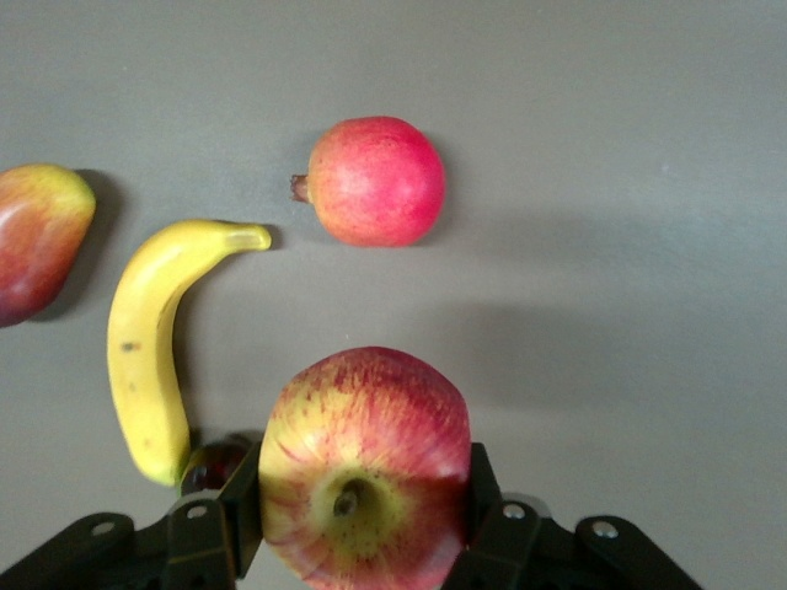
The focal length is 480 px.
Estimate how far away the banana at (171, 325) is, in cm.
32.0
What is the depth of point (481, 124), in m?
0.302
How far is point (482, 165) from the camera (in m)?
0.306
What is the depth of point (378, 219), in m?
0.249
